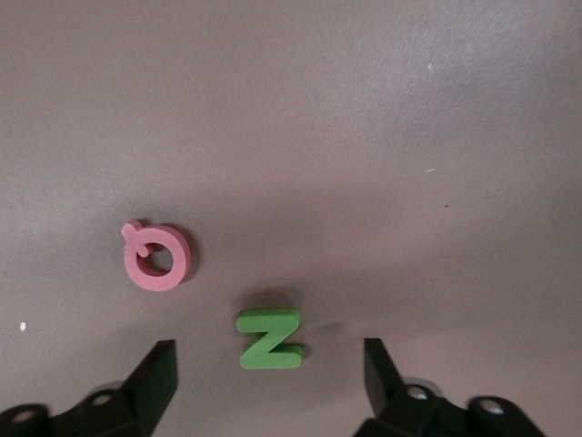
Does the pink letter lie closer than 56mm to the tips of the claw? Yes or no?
no
